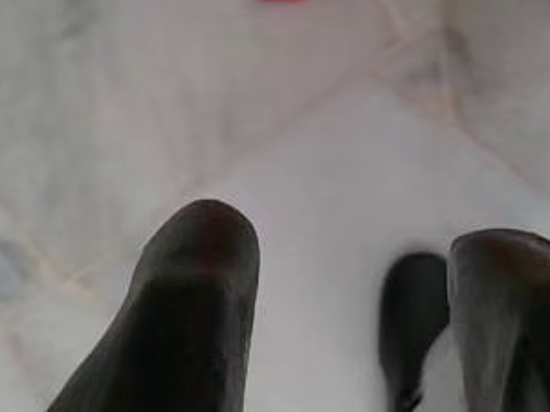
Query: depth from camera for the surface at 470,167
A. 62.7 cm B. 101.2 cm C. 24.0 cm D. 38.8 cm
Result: A
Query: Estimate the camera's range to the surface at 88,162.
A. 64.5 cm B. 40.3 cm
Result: A
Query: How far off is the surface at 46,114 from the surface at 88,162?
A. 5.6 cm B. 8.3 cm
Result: A
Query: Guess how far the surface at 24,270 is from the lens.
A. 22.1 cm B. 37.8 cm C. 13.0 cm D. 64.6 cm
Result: D
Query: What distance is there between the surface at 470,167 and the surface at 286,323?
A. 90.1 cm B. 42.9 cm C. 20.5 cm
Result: C
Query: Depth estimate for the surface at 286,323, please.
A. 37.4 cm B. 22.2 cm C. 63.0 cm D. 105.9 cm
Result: C
